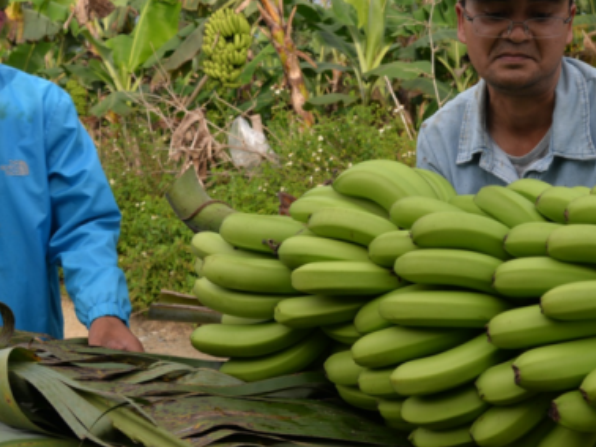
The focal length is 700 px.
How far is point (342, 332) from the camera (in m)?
1.265
